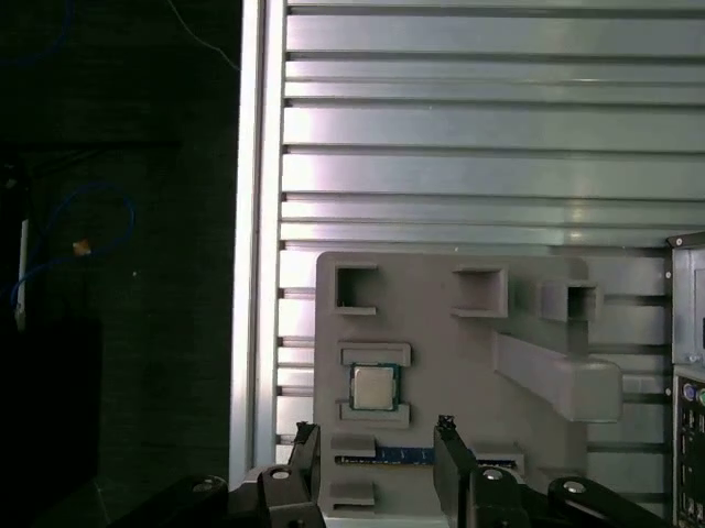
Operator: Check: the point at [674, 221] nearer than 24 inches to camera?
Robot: yes
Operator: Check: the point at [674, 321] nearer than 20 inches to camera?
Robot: yes
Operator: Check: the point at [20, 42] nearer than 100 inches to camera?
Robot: yes
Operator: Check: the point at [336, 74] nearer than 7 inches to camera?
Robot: no
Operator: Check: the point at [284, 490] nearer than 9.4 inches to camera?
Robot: yes
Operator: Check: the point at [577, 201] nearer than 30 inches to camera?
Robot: yes
